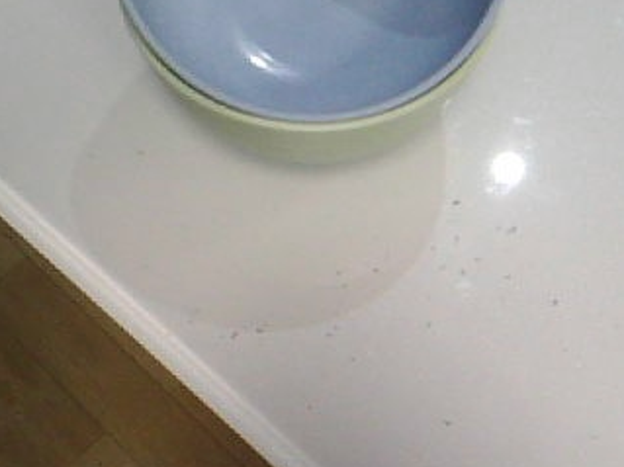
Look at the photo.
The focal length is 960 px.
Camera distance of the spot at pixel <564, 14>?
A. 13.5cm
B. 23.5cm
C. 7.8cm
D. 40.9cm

D

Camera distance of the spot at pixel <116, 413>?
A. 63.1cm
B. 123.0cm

B

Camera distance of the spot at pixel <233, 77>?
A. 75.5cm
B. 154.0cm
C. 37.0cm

C

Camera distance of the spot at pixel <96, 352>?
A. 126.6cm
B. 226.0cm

A

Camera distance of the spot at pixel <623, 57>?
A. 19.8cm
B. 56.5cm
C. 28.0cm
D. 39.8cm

D

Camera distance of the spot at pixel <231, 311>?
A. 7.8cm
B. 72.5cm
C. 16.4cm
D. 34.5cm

D

